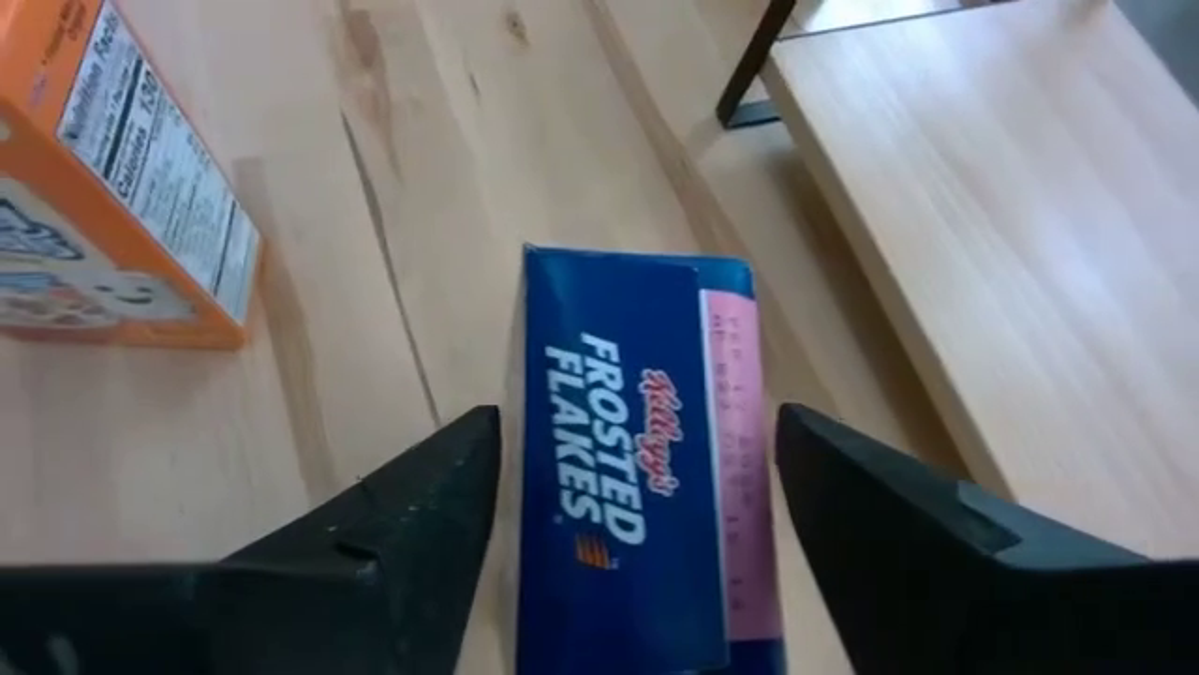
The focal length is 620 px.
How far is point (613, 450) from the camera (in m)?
0.088
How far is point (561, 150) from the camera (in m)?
0.257
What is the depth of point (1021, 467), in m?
0.195
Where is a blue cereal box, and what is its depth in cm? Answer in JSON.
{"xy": [634, 610], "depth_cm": 8.2}
